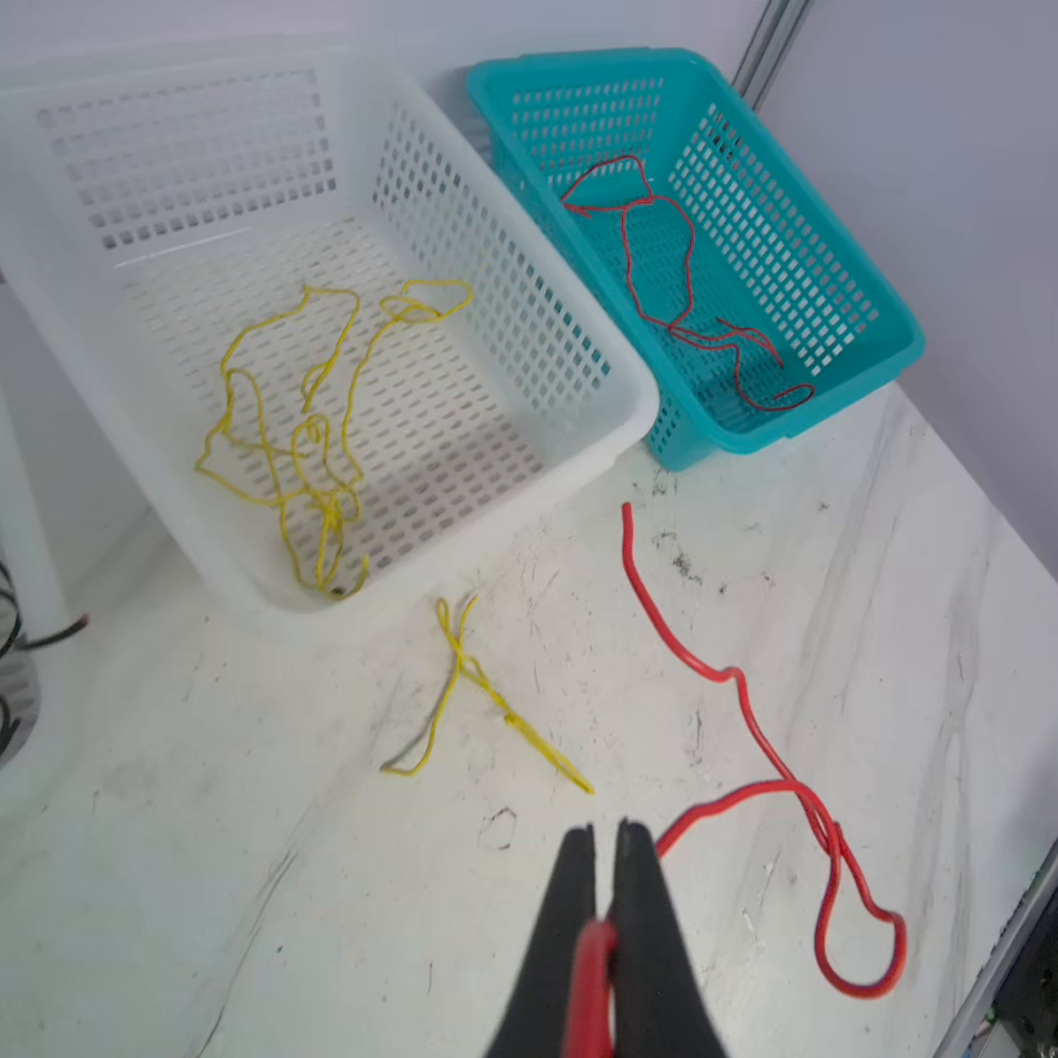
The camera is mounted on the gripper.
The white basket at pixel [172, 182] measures twenty-seven centimetres across.
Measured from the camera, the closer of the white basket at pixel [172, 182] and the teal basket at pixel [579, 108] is the white basket.
